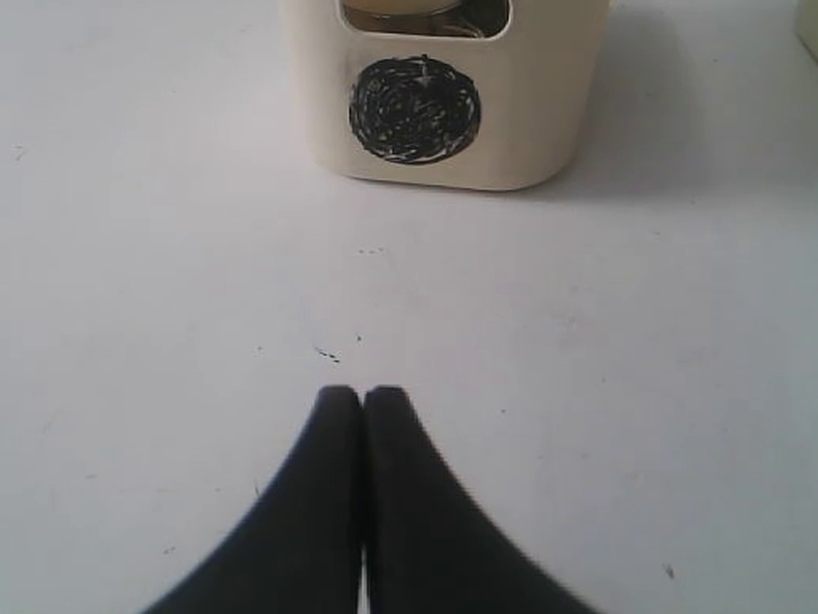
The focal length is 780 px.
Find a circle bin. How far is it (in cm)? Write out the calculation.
Pixel: (475, 114)
Opposite edges: (286, 38), (600, 38)
Apparent size = 600 - 286 = 314 px
Actual size ≈ 15.1 cm
Depth = focal length · actual size / apparent size = 780 · 15.1 / 314 = 37.5 cm
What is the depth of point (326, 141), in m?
0.426
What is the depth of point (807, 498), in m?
0.273
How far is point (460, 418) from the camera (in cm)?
30.5
